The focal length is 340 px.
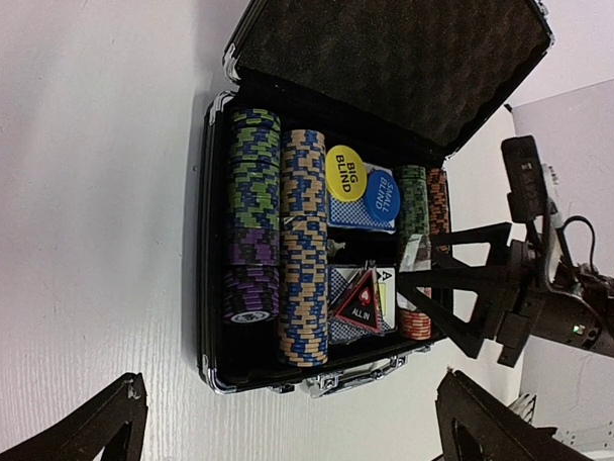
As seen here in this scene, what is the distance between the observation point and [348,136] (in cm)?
29.1

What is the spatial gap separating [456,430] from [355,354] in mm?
194

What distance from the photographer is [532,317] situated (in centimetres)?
17.7

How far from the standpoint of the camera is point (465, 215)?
0.496 meters

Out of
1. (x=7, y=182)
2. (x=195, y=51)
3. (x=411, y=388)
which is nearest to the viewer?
(x=7, y=182)

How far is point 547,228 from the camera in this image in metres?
0.178

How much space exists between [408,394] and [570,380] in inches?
21.67

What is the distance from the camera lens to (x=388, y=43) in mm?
252

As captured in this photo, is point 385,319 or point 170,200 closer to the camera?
point 170,200

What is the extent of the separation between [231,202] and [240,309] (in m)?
0.070

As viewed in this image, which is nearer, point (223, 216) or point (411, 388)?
point (223, 216)

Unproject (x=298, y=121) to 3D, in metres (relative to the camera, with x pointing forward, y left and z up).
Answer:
(0.256, 0.006, 0.083)

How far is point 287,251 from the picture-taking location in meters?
0.243

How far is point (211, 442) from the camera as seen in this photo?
226 mm

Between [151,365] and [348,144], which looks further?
[348,144]

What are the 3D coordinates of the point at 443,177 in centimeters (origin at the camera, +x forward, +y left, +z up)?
(37.3, -15.8, 6.0)

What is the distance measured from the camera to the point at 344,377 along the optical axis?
31.0cm

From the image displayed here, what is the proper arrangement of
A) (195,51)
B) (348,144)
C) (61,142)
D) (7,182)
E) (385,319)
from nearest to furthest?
(7,182)
(61,142)
(195,51)
(348,144)
(385,319)

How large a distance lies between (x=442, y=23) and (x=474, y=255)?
1.194 feet

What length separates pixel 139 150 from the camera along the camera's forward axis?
21.9cm

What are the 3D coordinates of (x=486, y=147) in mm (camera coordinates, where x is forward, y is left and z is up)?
(595, -350, 159)

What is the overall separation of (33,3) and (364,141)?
310 millimetres

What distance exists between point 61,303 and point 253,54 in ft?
0.709
